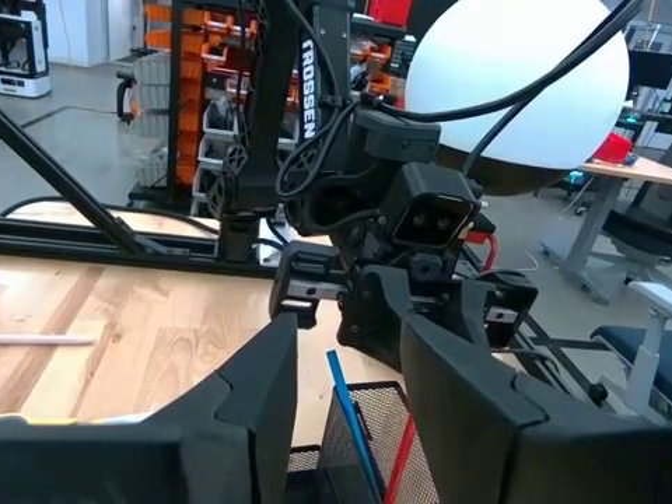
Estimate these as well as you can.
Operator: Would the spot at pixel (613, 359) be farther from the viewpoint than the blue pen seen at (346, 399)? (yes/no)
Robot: yes
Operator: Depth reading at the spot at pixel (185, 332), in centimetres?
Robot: 50.7 centimeters
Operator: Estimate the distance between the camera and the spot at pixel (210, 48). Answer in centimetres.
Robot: 205.8 centimeters
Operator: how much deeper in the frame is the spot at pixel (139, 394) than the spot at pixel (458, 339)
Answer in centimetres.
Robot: 32.2 centimeters
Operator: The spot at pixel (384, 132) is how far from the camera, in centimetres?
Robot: 32.8 centimeters
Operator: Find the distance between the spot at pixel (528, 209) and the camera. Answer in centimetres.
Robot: 428.2 centimeters
